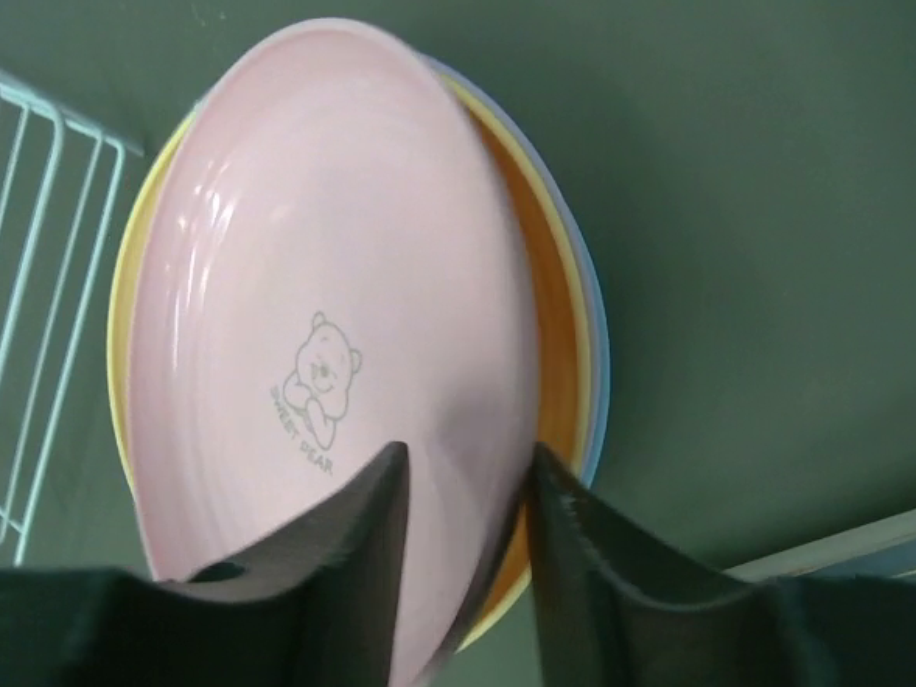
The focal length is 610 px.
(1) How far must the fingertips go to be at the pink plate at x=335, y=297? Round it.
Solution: 0.07 m in a straight line.
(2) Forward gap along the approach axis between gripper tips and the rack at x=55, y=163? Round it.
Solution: 0.20 m ahead.
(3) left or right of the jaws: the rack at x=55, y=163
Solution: Left!
